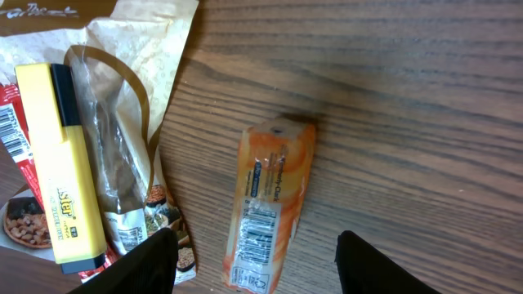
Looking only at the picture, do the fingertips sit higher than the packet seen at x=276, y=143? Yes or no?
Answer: No.
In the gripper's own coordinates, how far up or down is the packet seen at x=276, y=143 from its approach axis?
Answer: Up 30 mm.
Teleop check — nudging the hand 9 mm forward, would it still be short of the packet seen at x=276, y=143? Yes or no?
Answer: Yes.
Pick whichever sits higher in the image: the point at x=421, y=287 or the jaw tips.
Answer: The jaw tips.
